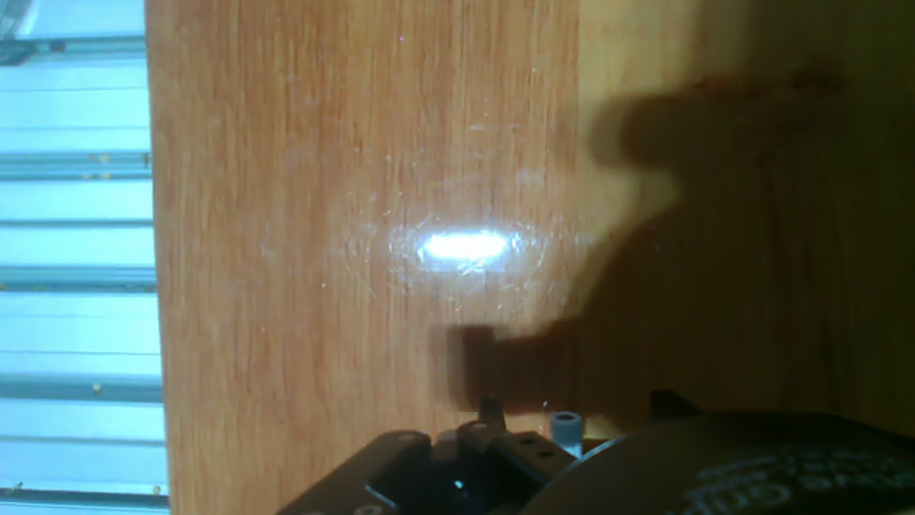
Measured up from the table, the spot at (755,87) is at 0.000 meters.
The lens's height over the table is 0.242 meters.
